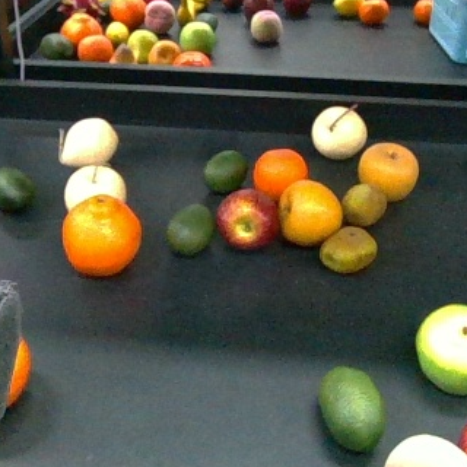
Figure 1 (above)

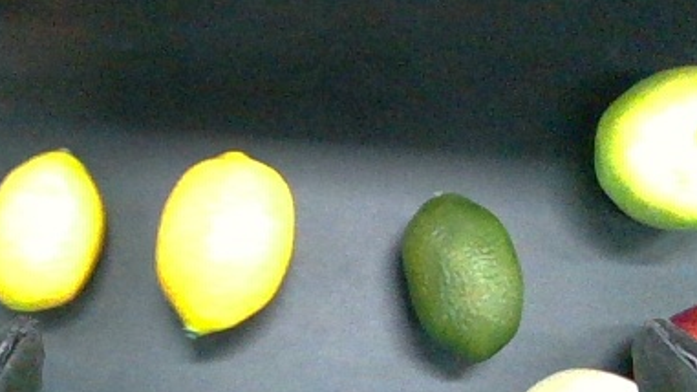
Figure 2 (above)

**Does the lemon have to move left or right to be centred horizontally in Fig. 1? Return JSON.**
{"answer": "left"}

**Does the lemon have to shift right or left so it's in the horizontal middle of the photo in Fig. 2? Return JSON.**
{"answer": "right"}

